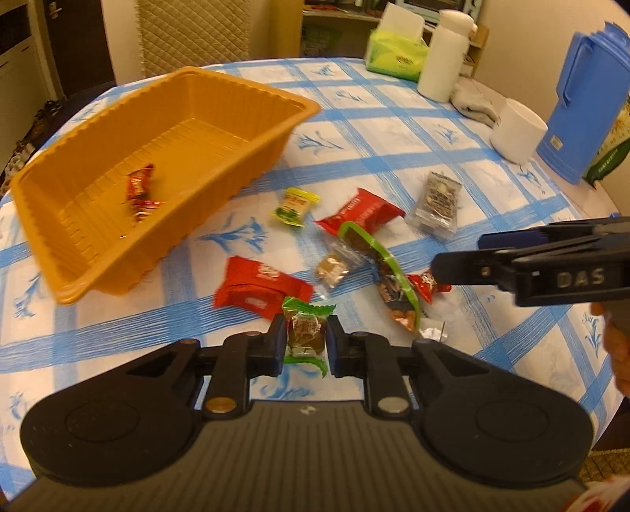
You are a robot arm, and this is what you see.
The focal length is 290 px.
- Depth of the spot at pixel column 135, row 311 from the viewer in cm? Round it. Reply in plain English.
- 19 cm, roughly.
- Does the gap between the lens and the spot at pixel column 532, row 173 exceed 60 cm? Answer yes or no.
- no
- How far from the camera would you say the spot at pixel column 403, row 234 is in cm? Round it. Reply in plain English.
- The spot at pixel column 403, row 234 sits about 26 cm away.
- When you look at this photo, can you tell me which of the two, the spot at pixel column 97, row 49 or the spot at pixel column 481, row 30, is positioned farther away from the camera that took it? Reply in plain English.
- The spot at pixel column 97, row 49 is further.
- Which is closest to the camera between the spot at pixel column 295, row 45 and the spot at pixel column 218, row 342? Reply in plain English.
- That's the spot at pixel column 218, row 342.
